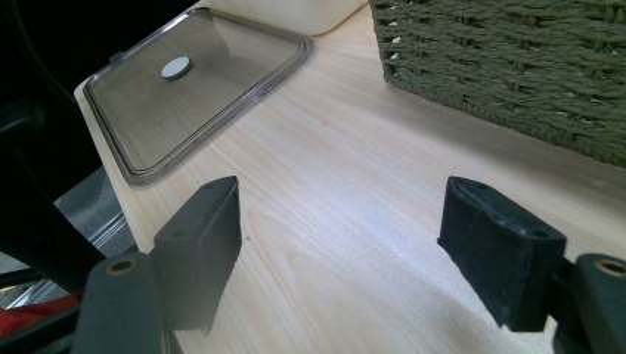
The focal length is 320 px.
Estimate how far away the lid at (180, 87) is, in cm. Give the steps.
Actual span ≈ 20.1 cm
Opposite edges: (107, 140), (265, 26)
Span in the image = √((265 − 107)² + (140 − 26)²) = 195 px
Distance from the camera = focal length × actual span / span in the image = 320 × 20.1 / 195 = 33.0 cm
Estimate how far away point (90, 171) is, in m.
1.313
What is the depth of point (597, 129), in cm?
13.6
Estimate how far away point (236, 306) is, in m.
0.163
